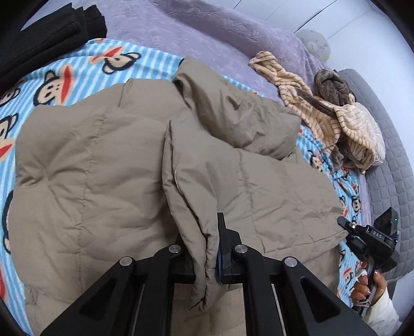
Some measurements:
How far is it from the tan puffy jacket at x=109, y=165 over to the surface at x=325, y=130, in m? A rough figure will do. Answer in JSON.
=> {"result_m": 0.69}
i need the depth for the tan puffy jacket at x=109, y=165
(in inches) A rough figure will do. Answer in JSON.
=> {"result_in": 4}
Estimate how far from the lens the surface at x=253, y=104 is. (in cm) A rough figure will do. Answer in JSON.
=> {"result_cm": 24}
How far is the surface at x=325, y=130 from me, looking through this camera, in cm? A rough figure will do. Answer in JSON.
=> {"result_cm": 49}
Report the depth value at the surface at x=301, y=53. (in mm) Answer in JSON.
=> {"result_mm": 470}
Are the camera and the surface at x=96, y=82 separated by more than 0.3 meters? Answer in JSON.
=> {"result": false}
